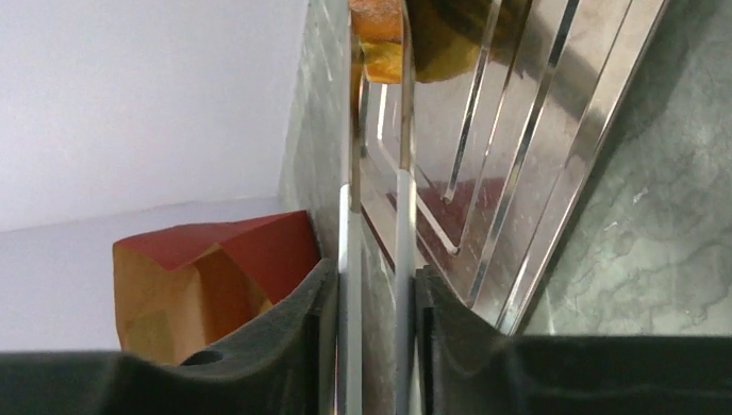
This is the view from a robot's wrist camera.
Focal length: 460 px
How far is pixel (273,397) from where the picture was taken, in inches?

2.5 inches or so.

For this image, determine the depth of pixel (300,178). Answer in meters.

0.679 meters, roughly.

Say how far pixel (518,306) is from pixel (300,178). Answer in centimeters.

Roughly 50.4 centimeters in a straight line.

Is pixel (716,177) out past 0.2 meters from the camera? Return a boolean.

false

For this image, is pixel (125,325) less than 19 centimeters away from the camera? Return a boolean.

false

